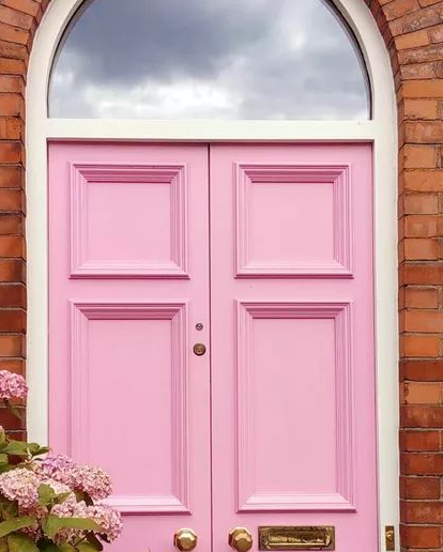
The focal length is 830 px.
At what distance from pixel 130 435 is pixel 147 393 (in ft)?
0.57

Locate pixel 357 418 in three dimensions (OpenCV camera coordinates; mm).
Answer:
(520, 545, 3156)

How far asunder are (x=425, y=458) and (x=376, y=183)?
3.47 feet

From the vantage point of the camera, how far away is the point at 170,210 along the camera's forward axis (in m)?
3.23

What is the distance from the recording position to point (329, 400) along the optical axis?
125 inches

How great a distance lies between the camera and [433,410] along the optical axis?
3.05 m

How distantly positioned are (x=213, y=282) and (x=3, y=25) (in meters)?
1.23

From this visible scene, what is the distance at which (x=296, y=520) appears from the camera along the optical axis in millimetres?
3117

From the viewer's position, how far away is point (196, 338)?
3.17 metres

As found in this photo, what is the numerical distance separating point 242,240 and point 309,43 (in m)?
0.86

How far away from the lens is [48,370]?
313cm

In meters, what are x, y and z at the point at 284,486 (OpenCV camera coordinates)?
(0.24, 0.80, 3.13)

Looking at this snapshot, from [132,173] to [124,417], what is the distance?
93cm

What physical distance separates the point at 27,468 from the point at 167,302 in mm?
1094

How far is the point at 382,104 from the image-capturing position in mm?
3278

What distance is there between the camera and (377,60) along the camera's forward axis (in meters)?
3.30

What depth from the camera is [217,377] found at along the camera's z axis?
3153mm

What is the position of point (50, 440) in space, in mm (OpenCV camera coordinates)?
(-640, 616, 3103)
